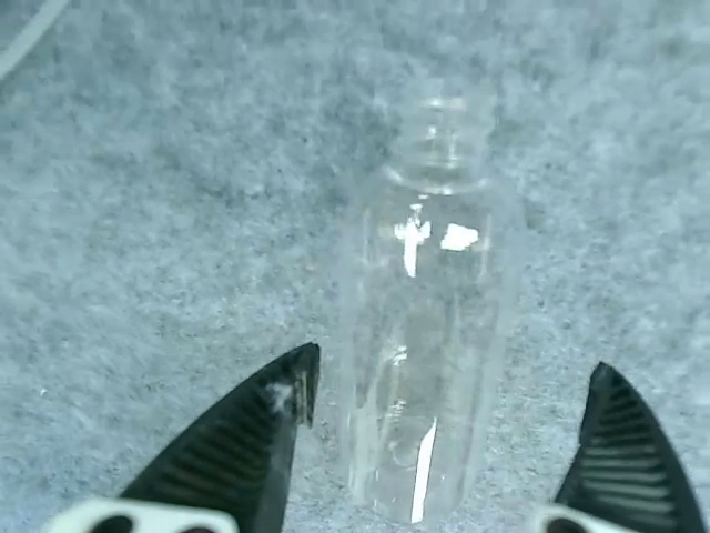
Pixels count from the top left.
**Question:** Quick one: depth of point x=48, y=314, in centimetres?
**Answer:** 16.5 cm

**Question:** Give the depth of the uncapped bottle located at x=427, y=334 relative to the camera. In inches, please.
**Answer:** 5.9 in

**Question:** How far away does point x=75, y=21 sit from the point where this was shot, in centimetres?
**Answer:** 11.6 cm

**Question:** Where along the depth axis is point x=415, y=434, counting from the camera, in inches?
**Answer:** 6.6 in

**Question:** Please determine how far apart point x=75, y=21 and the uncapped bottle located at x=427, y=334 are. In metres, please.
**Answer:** 0.121 m

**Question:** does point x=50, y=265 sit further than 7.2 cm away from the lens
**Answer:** Yes

